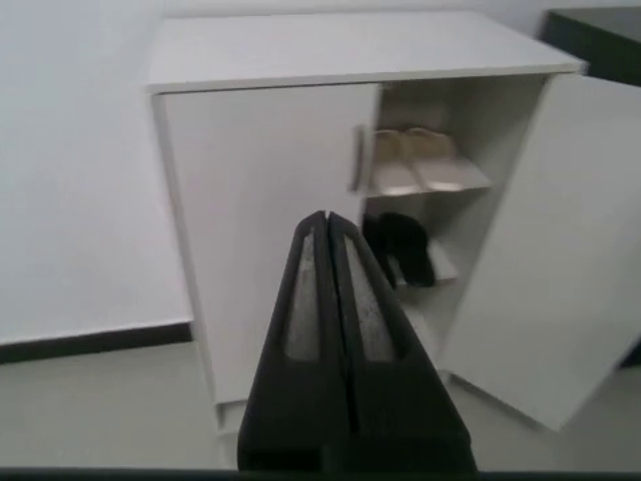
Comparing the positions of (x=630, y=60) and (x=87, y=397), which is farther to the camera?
(x=87, y=397)

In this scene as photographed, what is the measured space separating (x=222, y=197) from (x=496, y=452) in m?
0.886

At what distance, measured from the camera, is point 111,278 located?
953 millimetres

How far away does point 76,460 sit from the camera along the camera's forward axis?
870mm

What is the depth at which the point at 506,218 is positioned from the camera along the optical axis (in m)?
0.697

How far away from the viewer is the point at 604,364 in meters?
0.768

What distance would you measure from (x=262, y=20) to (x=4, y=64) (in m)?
0.400

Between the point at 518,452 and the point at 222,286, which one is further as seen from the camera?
the point at 518,452

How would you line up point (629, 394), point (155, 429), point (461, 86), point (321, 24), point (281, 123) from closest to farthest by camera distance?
1. point (281, 123)
2. point (321, 24)
3. point (461, 86)
4. point (155, 429)
5. point (629, 394)

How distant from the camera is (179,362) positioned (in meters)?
1.083

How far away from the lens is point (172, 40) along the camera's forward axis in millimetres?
554

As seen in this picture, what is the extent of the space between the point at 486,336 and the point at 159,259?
0.691 metres

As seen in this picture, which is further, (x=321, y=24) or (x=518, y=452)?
(x=518, y=452)

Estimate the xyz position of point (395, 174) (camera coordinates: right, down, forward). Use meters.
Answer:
(0.118, -0.105, 0.714)

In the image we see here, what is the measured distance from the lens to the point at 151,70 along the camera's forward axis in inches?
18.22

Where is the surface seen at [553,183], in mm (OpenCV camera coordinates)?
(326, -79, 640)

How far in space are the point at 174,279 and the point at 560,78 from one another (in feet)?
2.674

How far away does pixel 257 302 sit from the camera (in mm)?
688

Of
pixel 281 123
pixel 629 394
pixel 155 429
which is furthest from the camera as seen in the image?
pixel 629 394

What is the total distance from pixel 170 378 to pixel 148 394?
0.060m

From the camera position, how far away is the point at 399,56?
0.530 m

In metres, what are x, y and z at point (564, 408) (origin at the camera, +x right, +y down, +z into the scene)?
(0.466, 0.322, 0.868)

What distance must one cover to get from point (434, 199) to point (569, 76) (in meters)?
0.409
